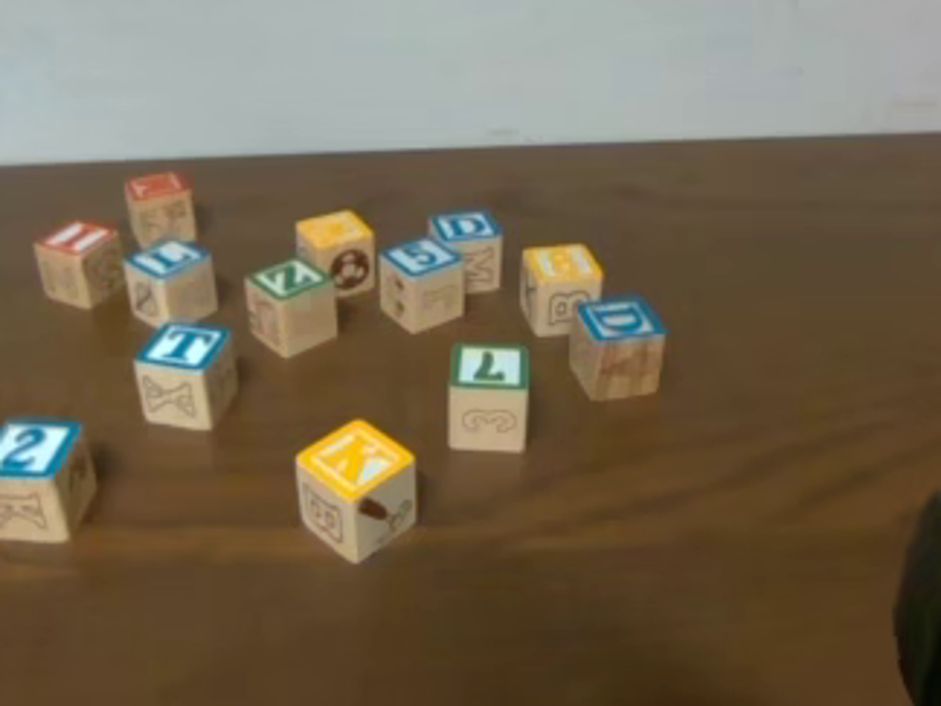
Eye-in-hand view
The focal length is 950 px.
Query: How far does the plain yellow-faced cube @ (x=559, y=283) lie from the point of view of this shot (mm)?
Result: I'd say 419 mm.
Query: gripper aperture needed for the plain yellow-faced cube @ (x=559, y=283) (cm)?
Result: 3.6 cm
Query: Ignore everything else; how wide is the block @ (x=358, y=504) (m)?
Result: It measures about 0.043 m.
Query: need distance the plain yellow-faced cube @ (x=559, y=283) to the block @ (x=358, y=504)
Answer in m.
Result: Close to 0.159 m.
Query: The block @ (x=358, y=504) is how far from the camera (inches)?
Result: Estimated at 12.0 in.
